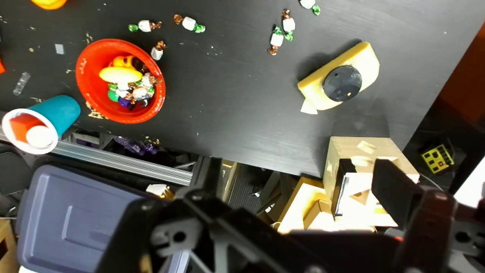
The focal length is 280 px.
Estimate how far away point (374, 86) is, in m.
0.595
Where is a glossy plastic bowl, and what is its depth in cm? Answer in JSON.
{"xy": [130, 116], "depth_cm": 59.0}
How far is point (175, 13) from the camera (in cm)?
53.5
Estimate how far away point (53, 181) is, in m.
0.604
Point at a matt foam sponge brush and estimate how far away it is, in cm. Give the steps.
Pixel: (365, 61)
Edges: (303, 103), (376, 57)
Size in pixels = √((376 - 303)² + (103 - 57)²) = 86 px
Actual size ≈ 16.8 cm
Distance from the camera = focal length × actual size / size in pixels = 280 × 16.8 / 86 = 54.7 cm
